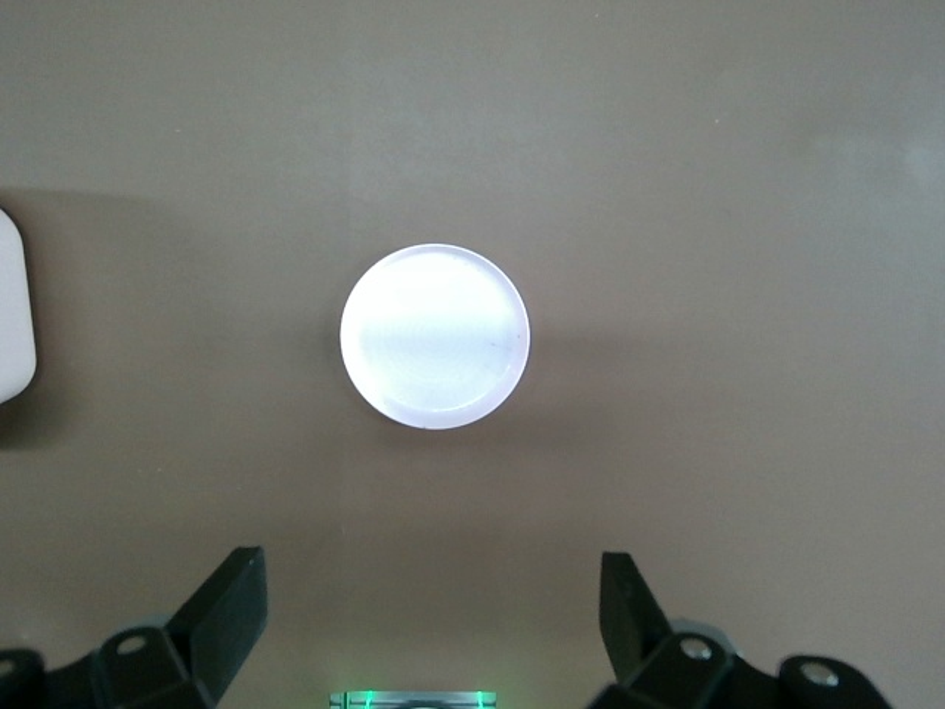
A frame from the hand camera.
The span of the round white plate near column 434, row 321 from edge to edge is 0.186m.
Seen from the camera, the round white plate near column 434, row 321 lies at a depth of 0.574m.
